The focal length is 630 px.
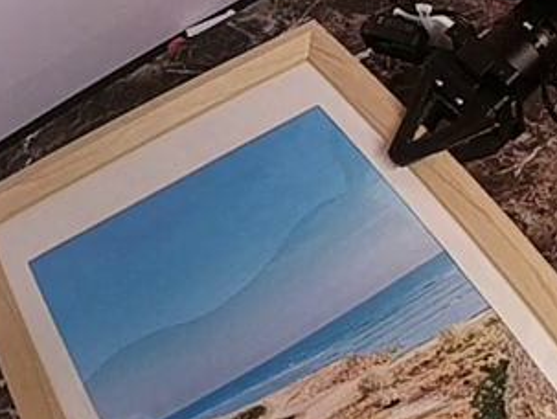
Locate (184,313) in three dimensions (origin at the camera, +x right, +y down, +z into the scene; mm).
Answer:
(-65, 73, 438)

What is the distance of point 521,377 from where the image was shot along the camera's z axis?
1.328ft

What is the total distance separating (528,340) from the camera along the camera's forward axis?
1.379 ft

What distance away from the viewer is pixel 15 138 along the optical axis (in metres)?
0.576

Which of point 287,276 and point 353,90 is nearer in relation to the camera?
point 287,276

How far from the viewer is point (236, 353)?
1.378 ft

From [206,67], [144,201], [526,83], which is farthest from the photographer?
[206,67]

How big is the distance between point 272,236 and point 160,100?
6.96 inches

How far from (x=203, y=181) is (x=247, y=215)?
5.0cm

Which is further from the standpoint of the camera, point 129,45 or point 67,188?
point 129,45

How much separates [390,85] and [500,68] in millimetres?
173

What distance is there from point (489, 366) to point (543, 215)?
15.1cm

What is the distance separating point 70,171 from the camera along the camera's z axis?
51.4cm

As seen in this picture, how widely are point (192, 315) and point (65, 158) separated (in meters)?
0.191

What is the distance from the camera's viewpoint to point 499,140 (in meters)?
0.451

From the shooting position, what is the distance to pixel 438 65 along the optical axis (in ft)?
1.454

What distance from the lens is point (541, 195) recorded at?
0.509 m

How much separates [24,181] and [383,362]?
33.0 cm

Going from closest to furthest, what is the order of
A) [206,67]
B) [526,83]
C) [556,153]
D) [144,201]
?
[526,83] < [144,201] < [556,153] < [206,67]

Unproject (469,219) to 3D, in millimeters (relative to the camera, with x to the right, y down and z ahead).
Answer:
(149, 8, 476)

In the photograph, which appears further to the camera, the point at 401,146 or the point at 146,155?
the point at 146,155

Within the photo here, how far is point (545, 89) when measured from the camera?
0.574m

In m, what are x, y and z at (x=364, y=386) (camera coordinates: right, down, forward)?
(0.059, 0.116, 0.406)
